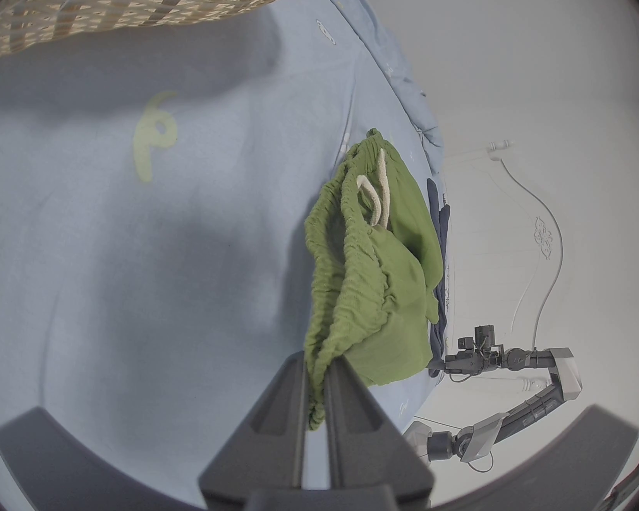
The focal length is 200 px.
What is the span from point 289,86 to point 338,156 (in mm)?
83

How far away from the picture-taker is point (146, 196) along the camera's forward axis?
0.229 ft

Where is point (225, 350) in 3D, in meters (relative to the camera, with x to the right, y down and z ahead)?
(-0.050, 0.051, 0.095)

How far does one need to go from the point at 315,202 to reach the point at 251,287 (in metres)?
0.09

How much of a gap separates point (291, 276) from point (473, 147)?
1.61 m

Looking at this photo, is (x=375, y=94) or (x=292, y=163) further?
(x=375, y=94)

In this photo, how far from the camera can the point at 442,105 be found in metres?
1.26

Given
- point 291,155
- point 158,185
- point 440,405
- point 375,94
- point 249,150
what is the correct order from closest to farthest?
point 158,185 < point 249,150 < point 291,155 < point 375,94 < point 440,405

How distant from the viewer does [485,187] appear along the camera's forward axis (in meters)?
0.95

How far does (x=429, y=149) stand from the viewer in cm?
77.8

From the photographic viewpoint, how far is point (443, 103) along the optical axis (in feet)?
4.06

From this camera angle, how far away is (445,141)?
1229mm

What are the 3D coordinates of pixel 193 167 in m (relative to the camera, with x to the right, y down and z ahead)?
(-0.065, -0.045, 0.087)

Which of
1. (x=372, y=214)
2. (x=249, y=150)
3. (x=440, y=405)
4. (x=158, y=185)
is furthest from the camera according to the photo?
(x=440, y=405)

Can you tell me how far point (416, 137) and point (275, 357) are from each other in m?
0.88

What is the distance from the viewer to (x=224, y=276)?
10.0cm

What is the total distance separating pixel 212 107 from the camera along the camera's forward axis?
3.62 inches

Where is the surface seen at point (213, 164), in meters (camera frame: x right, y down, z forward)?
(-0.058, -0.050, 0.095)

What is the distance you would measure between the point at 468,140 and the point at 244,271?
1712mm

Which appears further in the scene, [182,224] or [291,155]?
[291,155]

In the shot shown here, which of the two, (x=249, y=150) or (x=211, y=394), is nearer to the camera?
(x=211, y=394)

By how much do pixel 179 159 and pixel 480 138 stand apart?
68.65 inches

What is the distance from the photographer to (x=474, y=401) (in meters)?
0.64
